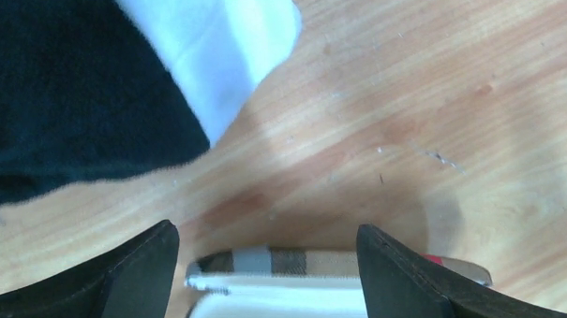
Input: gripper to the cloth at (x=67, y=63): go left or go right?
Output: left
Input: How far into the scene is the cloth at (x=67, y=63), counting from the camera, in inches?
Output: around 4.0 inches
